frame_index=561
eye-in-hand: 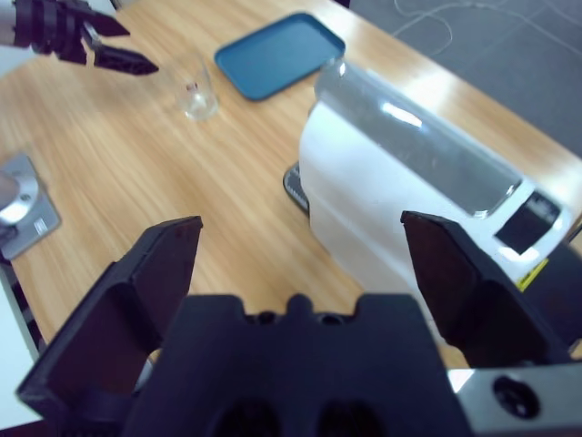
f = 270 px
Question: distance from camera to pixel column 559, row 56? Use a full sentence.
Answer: The estimated depth of pixel column 559, row 56 from the camera is 151.6 cm.

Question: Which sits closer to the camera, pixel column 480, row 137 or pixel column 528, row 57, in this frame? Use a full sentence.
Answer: Pixel column 480, row 137 and pixel column 528, row 57 differ in depth, and the closer of them is pixel column 480, row 137.

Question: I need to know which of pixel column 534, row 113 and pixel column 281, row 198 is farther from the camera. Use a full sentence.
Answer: Between pixel column 534, row 113 and pixel column 281, row 198, the greater distance from the camera belongs to pixel column 534, row 113.

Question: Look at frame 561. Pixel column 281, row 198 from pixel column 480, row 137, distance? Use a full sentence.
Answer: In the real scene, pixel column 281, row 198 and pixel column 480, row 137 are separated by 34.9 cm, point to point.

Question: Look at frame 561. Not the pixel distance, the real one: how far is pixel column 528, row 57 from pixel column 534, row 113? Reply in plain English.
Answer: Straight-line distance, pixel column 528, row 57 to pixel column 534, row 113: 44.1 cm.

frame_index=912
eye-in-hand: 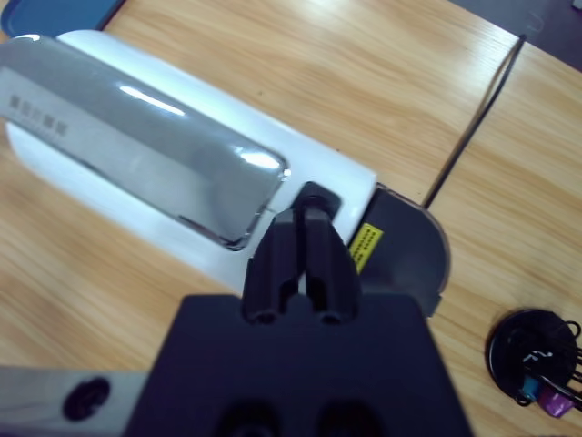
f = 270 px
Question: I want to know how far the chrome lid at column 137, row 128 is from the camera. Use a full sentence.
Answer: The distance between the lens and the chrome lid at column 137, row 128 is 12.6 cm.

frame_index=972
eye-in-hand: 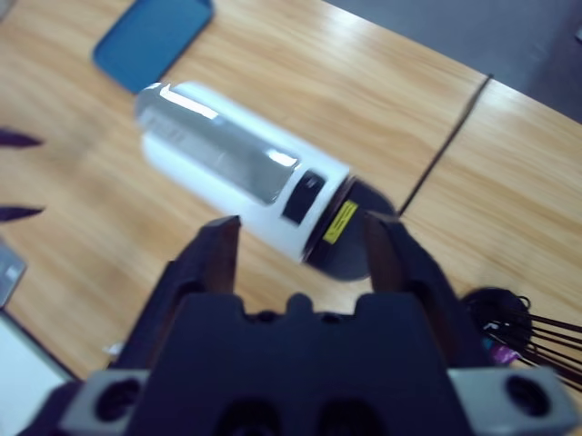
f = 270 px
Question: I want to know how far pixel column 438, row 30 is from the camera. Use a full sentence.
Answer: The camera is separated from pixel column 438, row 30 by 123.3 cm.

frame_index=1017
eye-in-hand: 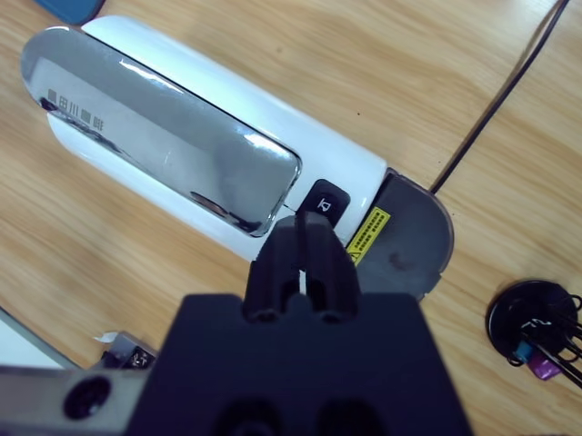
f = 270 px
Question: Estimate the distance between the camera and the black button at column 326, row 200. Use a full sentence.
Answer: Measured from the camera, the black button at column 326, row 200 is 13.5 cm away.

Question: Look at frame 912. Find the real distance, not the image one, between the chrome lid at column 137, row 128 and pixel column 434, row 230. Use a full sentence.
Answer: A string stretched from the chrome lid at column 137, row 128 to pixel column 434, row 230 would measure 17.3 cm.

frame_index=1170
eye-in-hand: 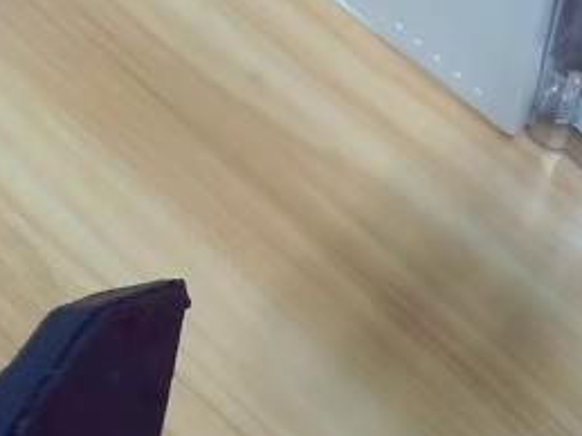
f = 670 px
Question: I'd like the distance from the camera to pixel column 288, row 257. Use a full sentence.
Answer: The camera's distance to pixel column 288, row 257 comes out to 30.7 cm.

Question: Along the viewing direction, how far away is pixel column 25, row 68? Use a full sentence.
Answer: The range from the camera to pixel column 25, row 68 is 37.0 cm.

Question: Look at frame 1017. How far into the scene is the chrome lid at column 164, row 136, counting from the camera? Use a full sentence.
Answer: Relative to the camera, the chrome lid at column 164, row 136 sits at a depth of 14.1 cm.

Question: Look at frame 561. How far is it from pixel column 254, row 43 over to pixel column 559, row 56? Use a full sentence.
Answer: A string stretched from pixel column 254, row 43 to pixel column 559, row 56 would measure 201.5 cm.

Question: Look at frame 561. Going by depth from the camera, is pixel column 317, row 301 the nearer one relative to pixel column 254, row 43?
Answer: yes

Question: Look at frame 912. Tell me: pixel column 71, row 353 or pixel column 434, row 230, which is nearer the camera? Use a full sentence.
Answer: Between pixel column 71, row 353 and pixel column 434, row 230, the lens is nearest to pixel column 434, row 230.

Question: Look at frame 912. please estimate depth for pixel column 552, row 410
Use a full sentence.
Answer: Looking through the camera, pixel column 552, row 410 is about 25.0 cm away.

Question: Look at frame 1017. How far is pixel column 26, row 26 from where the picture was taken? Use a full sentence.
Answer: The distance from the camera to pixel column 26, row 26 is 36.6 cm.

